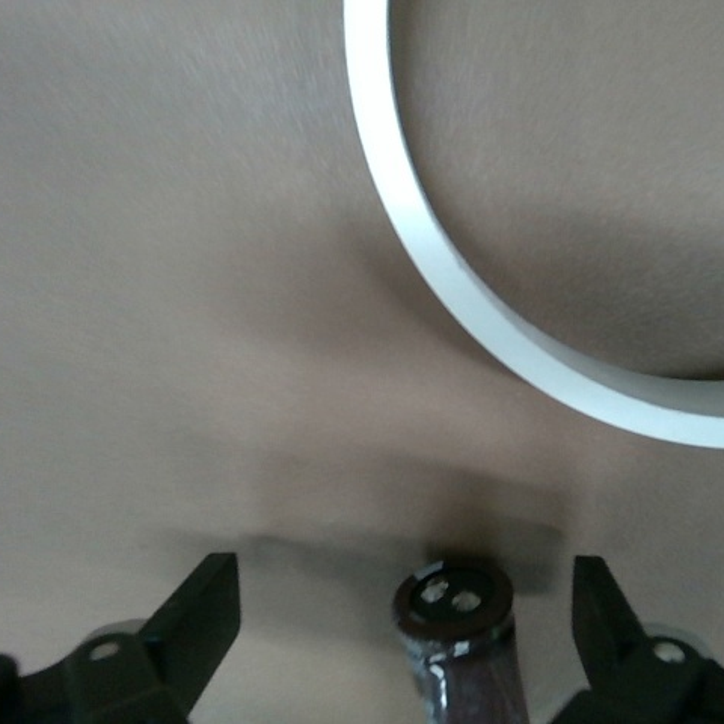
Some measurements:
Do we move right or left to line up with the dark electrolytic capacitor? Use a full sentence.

Aligning the TCP with the dark electrolytic capacitor requires a shift to the right.

